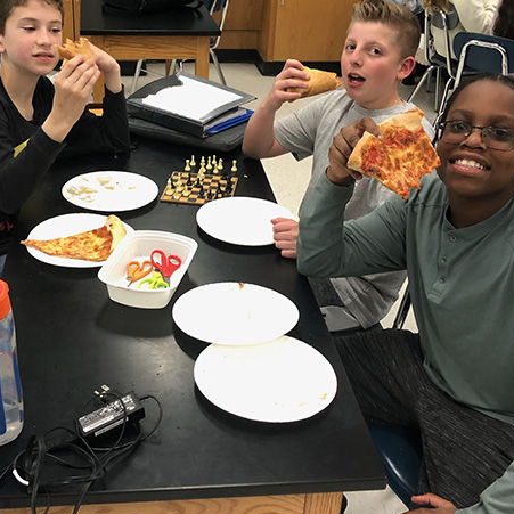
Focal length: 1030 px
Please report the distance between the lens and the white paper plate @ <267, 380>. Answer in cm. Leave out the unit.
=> 170.1
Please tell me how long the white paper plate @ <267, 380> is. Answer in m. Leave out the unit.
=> 0.233
